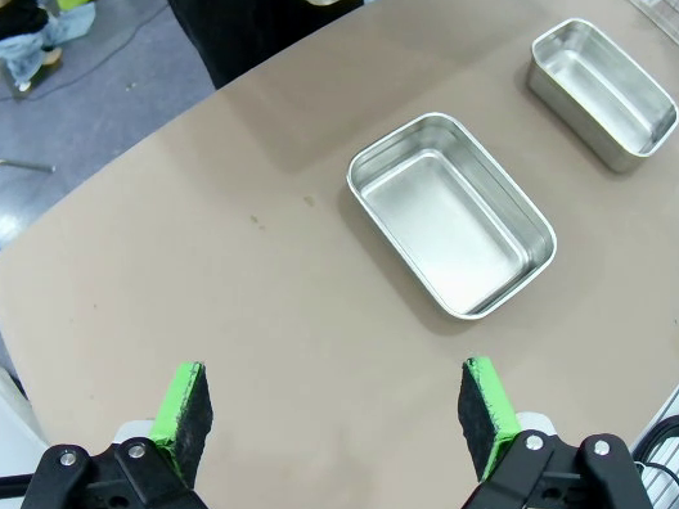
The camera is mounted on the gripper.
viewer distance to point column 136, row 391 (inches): 16
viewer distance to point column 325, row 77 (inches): 20
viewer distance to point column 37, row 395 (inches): 16
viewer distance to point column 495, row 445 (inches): 4
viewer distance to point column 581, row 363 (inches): 16
